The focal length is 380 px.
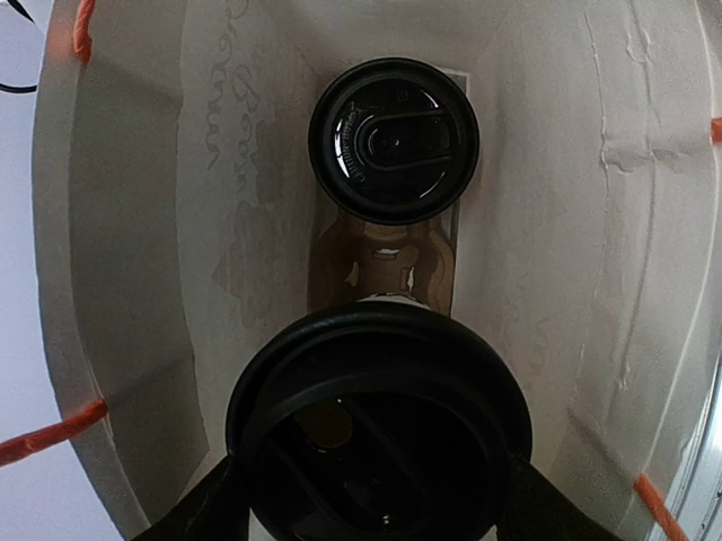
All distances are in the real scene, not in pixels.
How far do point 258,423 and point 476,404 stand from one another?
0.046m

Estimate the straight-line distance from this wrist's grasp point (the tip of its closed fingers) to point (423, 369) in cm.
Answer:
4.0

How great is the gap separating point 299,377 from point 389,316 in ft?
0.079

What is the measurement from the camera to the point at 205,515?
6.2 centimetres

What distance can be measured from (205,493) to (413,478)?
47 mm

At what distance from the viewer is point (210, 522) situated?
2.43 inches

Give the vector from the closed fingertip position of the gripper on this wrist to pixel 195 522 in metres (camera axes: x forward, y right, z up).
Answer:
(-0.034, -0.035, 0.005)

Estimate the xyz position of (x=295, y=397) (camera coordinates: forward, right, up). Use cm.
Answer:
(7.3, -1.5, -2.4)

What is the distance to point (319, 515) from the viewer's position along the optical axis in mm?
79

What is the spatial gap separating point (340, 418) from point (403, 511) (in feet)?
0.096

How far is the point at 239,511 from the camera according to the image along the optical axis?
7.5 cm

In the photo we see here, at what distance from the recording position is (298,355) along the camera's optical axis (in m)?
0.085

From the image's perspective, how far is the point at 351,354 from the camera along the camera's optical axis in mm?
80

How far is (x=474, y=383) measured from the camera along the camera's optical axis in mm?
82

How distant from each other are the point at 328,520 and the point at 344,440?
0.072 ft

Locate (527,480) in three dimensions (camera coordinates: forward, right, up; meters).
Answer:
(0.072, 0.035, -0.045)

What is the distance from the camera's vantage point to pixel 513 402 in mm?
84

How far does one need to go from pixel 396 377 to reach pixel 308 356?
2.1 centimetres

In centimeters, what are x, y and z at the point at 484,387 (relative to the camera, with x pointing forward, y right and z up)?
(8.4, 2.7, -2.5)

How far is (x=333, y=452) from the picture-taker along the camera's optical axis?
0.268 feet
